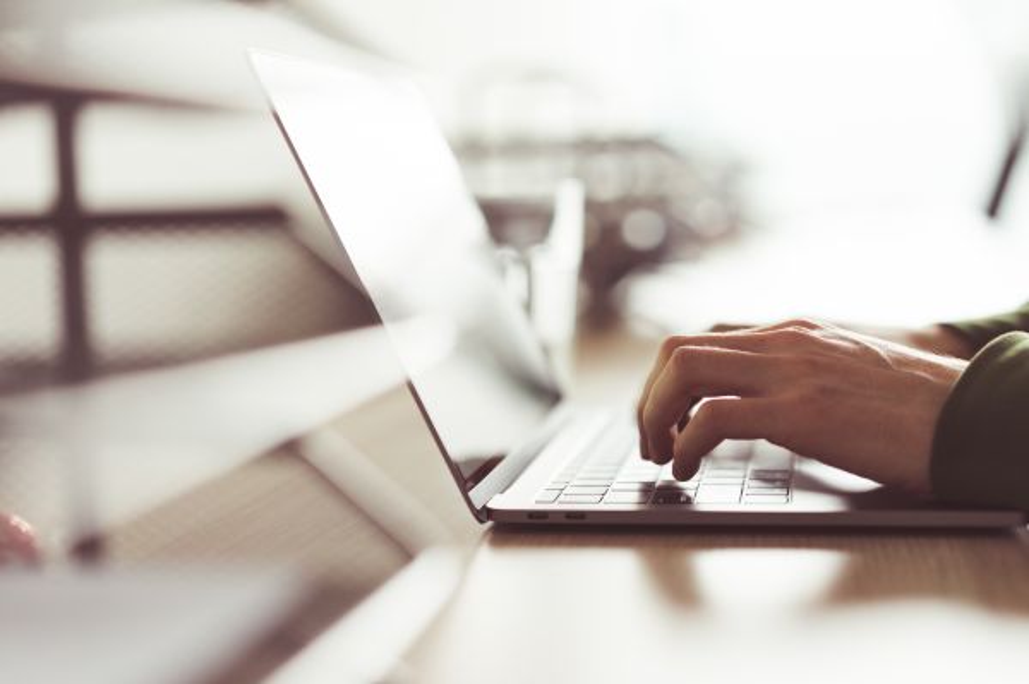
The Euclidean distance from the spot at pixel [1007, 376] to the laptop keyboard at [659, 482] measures 13.2 centimetres.
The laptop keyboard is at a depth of 60.6 centimetres.
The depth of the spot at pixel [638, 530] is 56.8 centimetres.
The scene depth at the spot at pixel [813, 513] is 55.5 centimetres.
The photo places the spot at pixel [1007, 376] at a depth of 56.0 centimetres.
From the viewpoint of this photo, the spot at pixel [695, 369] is 58.7 centimetres away.
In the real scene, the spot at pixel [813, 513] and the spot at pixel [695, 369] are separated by 6.9 centimetres, point to point.
